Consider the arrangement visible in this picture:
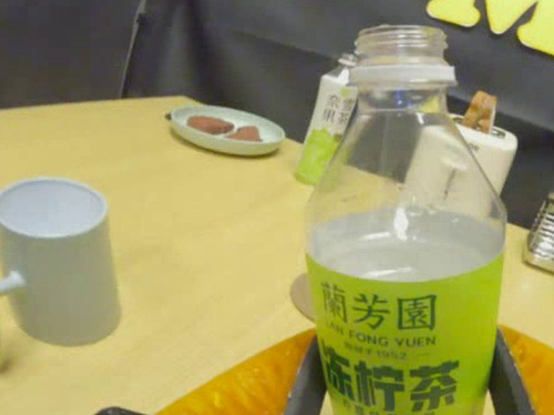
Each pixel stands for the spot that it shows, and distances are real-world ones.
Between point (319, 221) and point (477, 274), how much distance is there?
0.160 feet

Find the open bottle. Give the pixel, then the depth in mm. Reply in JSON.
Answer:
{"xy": [405, 276], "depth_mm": 104}

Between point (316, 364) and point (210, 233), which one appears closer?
point (316, 364)

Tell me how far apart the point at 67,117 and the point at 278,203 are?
0.475m

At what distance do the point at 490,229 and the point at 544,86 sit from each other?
0.731 metres

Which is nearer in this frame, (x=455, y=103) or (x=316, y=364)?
(x=316, y=364)

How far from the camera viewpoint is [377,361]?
0.114 m

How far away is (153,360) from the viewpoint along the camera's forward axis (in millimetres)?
259

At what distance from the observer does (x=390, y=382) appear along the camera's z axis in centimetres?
11.5

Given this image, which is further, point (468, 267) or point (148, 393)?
point (148, 393)

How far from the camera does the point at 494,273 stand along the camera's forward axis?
107 mm

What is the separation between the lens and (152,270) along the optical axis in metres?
0.359

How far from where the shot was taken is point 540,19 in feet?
1.961

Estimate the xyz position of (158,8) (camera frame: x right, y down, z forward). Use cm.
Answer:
(-35.2, -56.3, 93.6)

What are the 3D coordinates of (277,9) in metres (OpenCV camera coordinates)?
(-0.028, -0.486, 0.813)

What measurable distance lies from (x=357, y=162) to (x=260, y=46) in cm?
82.7

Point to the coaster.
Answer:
(302, 297)

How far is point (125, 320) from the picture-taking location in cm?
29.0

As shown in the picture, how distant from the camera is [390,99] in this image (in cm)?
11.3
